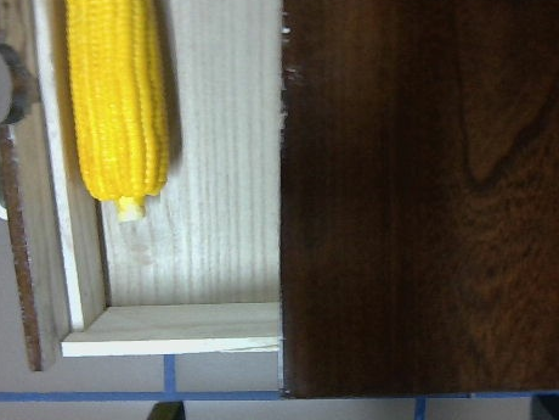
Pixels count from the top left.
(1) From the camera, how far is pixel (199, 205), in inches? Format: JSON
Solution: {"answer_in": 14.9}
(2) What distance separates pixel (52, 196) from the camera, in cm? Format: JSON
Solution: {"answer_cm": 31.6}
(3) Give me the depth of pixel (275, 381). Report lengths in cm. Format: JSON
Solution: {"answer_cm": 55.6}
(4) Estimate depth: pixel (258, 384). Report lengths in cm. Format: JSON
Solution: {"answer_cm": 55.7}
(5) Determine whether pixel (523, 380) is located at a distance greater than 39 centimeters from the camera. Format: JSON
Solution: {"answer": false}
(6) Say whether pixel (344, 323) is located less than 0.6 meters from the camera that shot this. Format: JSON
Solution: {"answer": true}
